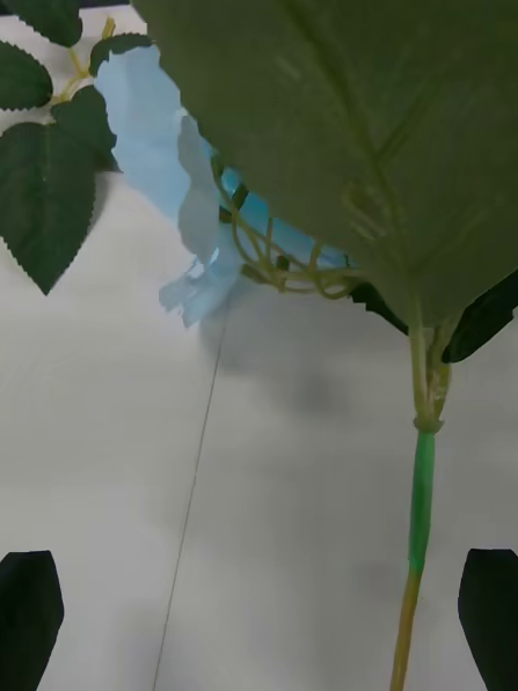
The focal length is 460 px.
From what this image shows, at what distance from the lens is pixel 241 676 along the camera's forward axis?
0.122 meters

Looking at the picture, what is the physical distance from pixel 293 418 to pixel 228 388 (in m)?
0.023

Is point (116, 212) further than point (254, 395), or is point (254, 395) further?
point (116, 212)

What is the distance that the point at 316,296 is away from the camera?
6.07 inches

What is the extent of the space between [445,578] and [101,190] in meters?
0.183

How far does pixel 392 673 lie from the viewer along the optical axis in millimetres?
116

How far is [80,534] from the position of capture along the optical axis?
0.466ft

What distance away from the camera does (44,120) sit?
0.208m

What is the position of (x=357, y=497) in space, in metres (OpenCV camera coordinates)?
(0.028, 0.044, 0.132)

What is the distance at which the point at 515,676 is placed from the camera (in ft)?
0.263

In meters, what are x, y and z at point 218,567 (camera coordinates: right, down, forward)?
(-0.012, 0.065, 0.132)

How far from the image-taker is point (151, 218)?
0.178 metres

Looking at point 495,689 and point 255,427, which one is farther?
point 255,427

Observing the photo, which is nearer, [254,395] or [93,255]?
[254,395]

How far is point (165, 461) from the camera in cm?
14.5

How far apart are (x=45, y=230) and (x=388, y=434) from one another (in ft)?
0.493

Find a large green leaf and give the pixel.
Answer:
(358,119)

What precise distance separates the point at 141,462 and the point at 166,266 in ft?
0.233
